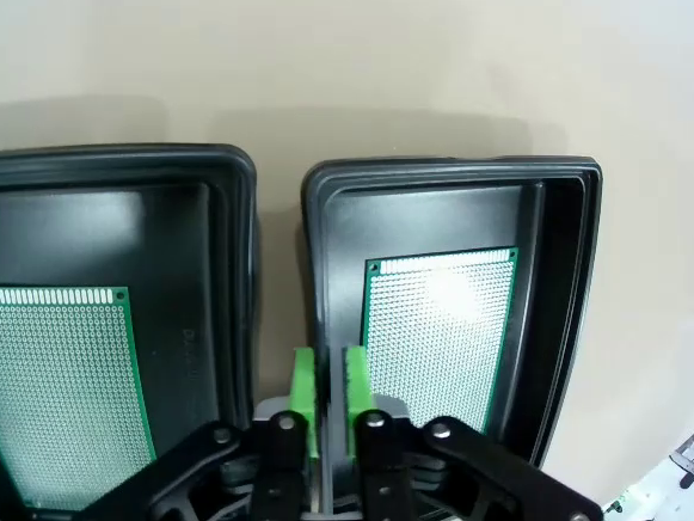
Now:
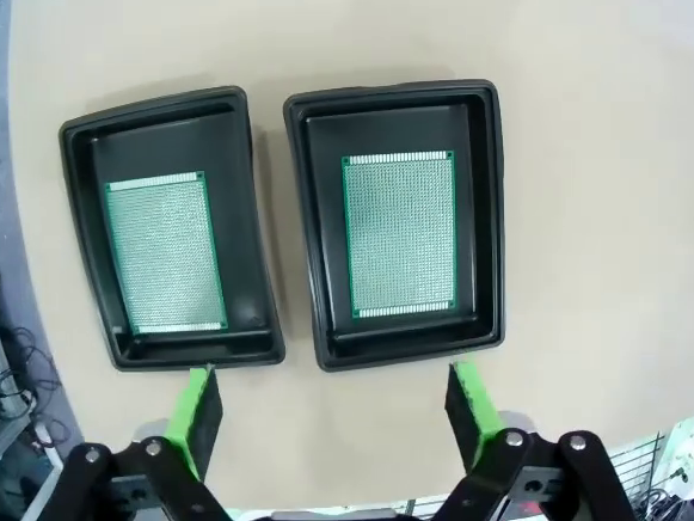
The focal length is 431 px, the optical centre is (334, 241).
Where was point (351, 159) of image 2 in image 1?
[383, 265]
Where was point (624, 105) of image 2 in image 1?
[671, 183]
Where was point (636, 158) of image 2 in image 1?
[670, 242]
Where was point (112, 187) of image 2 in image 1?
out of view
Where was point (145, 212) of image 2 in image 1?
[25, 348]
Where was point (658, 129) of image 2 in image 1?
[690, 208]
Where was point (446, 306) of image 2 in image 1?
hidden
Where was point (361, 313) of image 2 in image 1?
hidden
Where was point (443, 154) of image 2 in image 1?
[506, 254]
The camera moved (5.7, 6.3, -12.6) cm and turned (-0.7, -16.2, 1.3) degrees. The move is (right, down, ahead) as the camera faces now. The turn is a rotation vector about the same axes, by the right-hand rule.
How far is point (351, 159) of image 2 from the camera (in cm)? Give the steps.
In image 1: (383, 265)
Lens distortion: small
Without the rotation = (383, 265) rotated by (0.7, 16.2, -1.3) degrees = (515, 259)
Disparity in x = 515 - 351 = 164 px
Pixels from centre = 515 - 334 = 181 px
Depth = (focal length × move right - pixels from centre × move ahead) / disparity = (431 × 5.7 - 181 × (-12.6)) / 164 = (2456.7 - (-2280.6)) / 164 = 4737.3 / 164 = 28.9 cm
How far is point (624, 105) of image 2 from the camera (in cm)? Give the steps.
In image 1: (671, 183)
Lens distortion: too large to triangulate
Estimated depth ≈ 29.0 cm
